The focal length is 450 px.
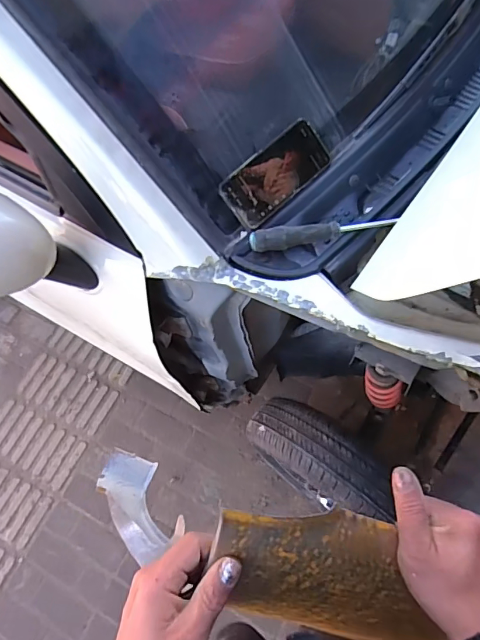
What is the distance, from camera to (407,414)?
1.437 m

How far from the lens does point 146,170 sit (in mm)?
569

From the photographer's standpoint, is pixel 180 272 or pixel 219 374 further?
pixel 219 374

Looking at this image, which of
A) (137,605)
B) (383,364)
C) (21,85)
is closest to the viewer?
(137,605)

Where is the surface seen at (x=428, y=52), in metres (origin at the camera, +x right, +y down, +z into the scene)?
(0.277, -0.393, 0.666)

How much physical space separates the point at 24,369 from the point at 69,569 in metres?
0.711

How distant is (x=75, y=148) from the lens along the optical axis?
0.559 meters

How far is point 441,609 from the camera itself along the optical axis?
36.4 cm

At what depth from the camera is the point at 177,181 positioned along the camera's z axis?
58.9 cm

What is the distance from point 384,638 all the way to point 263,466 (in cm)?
94.0

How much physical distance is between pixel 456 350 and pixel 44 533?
4.649 ft

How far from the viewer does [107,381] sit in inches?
63.45

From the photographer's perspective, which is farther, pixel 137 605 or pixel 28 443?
pixel 28 443

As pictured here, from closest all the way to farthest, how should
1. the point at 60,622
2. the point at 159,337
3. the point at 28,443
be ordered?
the point at 159,337 → the point at 60,622 → the point at 28,443

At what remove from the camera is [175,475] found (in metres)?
1.457

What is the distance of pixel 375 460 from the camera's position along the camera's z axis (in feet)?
3.676

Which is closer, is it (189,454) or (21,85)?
(21,85)

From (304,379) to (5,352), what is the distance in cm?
112.8

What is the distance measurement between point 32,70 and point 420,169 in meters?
0.514

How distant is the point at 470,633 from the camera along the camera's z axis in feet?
1.151

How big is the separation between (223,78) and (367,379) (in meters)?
1.716

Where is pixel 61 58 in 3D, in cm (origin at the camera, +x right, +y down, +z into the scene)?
(-20.8, -30.4, 52.7)

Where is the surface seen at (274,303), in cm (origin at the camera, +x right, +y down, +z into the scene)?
(4.5, -2.2, 59.0)
